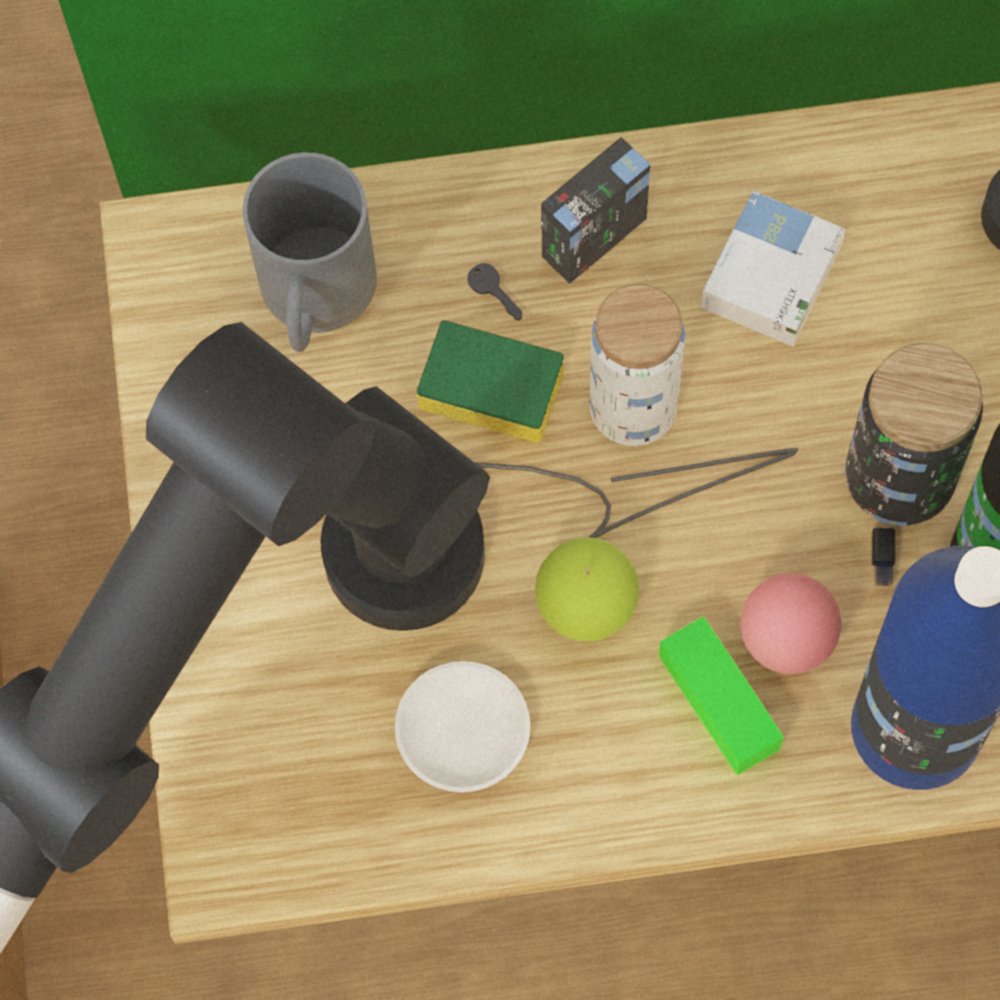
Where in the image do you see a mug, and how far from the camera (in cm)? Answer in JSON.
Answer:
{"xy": [309, 227], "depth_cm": 193.4}

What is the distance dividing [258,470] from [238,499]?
25mm

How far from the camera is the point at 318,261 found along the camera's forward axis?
1.807 metres

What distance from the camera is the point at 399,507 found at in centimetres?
164.8

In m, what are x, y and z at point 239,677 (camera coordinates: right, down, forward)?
(-0.176, 0.120, 1.821)

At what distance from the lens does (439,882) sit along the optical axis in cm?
176.9

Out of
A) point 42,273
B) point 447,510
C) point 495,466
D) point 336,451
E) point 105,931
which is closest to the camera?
point 336,451

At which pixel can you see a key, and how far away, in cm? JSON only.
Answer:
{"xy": [491, 286], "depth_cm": 191.6}

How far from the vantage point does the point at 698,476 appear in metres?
1.866

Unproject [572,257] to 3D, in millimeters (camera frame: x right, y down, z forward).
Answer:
(51, -169, 1882)

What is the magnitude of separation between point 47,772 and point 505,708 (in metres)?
0.356

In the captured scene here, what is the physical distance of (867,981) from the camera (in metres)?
2.495

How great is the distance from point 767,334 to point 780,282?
3.9cm

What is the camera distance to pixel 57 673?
5.091 feet

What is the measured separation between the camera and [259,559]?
1851 millimetres

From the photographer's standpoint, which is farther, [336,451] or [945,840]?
[945,840]

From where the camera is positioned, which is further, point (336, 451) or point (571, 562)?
point (571, 562)

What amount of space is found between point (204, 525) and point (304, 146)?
2.634 feet

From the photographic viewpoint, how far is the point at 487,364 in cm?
186.5
